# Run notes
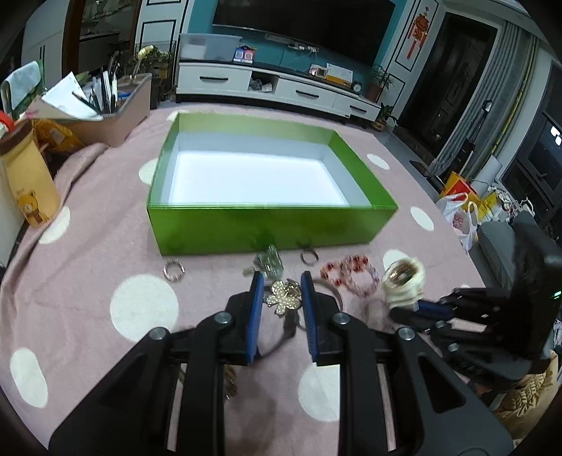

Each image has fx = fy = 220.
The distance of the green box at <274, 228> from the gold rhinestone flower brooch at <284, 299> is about 0.100 meters.
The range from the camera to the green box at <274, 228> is 0.208 meters.
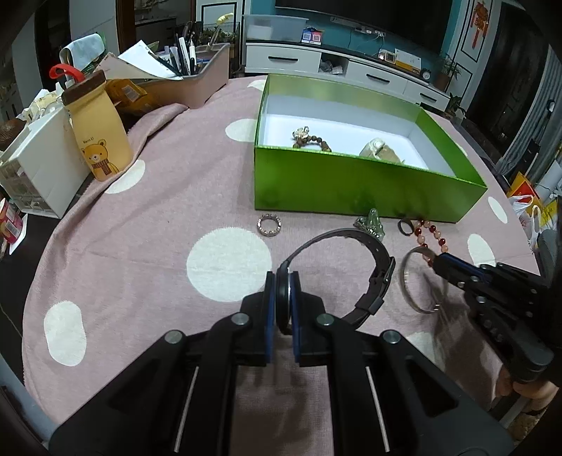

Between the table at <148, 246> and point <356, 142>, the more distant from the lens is point <356, 142>.
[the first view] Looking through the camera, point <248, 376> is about 0.147 meters away.
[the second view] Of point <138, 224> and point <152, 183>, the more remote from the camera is point <152, 183>.
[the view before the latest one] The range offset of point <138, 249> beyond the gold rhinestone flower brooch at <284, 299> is 0.079 meters.
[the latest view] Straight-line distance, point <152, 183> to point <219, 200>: 0.089 meters.
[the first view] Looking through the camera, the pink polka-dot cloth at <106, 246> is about 0.181 meters away.
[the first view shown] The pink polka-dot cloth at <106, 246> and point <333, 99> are 2.129 meters apart.
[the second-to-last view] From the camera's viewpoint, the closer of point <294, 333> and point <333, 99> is point <294, 333>.
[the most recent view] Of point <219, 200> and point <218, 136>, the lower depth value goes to point <219, 200>.
